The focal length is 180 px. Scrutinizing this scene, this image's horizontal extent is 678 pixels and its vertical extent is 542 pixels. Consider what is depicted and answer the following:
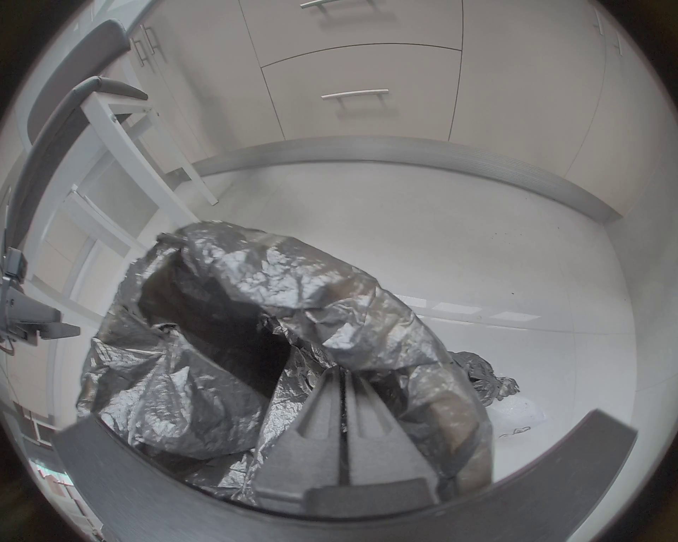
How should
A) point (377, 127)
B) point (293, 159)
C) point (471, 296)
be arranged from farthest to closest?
point (293, 159) → point (377, 127) → point (471, 296)

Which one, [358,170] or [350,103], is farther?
[358,170]

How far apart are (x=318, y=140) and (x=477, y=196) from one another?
0.486 m

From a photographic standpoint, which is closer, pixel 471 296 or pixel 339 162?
pixel 471 296

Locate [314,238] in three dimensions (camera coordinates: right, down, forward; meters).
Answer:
(-0.053, -0.070, 0.400)

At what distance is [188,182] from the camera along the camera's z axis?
2.473 feet

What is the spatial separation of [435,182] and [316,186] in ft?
1.104

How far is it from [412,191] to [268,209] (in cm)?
39.3

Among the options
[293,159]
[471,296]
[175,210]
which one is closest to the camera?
[175,210]

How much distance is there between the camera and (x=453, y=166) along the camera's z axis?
44.5 centimetres

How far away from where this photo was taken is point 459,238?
0.345 meters

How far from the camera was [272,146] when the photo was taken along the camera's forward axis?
0.541 metres

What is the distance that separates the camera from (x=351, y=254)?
36.4cm

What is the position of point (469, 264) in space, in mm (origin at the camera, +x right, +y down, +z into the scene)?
(257, -11, 314)

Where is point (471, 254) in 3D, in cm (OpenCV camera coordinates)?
(27.3, -3.3, 32.4)

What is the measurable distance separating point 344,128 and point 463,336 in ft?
1.760

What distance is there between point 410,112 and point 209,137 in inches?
25.71

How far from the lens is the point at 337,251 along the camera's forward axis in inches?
14.72

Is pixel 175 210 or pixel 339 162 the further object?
pixel 339 162

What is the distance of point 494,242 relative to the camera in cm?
32.7

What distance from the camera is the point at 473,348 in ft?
0.803

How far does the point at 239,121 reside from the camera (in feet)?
1.390

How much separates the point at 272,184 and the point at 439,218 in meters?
0.505
